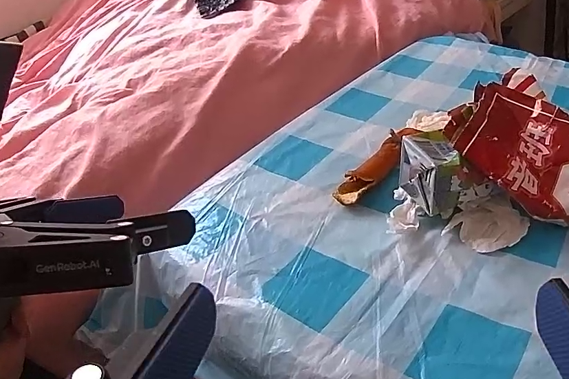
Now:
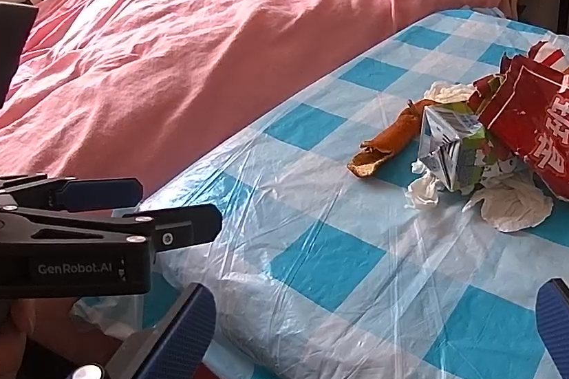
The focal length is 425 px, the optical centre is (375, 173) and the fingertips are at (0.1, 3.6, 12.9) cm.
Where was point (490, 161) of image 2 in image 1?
[465, 186]
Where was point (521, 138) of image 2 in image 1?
[494, 163]
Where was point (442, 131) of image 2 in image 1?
[419, 159]
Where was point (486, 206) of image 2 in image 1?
[464, 229]
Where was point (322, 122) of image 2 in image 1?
[309, 153]
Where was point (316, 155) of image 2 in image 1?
[304, 186]
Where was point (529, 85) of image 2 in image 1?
[502, 111]
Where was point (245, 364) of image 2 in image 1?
out of view
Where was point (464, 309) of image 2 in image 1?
[442, 326]
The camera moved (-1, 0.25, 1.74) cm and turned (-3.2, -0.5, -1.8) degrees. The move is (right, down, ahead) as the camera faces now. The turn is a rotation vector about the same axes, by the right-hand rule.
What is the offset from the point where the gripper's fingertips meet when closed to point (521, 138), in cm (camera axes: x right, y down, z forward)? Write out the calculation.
In image 1: (494, 163)
Lens distortion: too large to triangulate
Depth ≈ 25.3 cm
Right of the camera ≈ 9.1 cm
Down from the camera ≈ -2.2 cm
Offset = (right, down, depth) - fingertips = (9.1, -2.2, 25.3) - (0.1, 3.6, 12.9) = (9.0, -5.8, 12.4) cm
If I closed now, would that point be between the fingertips? no
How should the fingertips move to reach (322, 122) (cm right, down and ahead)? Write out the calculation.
In image 1: (309, 153)
Lens distortion: small
Corrected for the turn = (309, 153) rotated by (3.2, 0.5, 1.8) degrees = (314, 127)
Parallax in x = 314 - 322 = -8 px, too small to triangulate
Depth ≈ 37.6 cm
Right of the camera = (x - centre x) · depth / focal length = (322 - 375) · 37.6 / 425 = -4.7 cm
Down from the camera = (y - centre y) · depth / focal length = (122 - 173) · 37.6 / 425 = -4.5 cm
Offset = (right, down, depth) - fingertips = (-4.7, -4.5, 37.6) - (0.1, 3.6, 12.9) = (-4.8, -8.1, 24.7) cm
If I closed now, would that point be between the fingertips? no
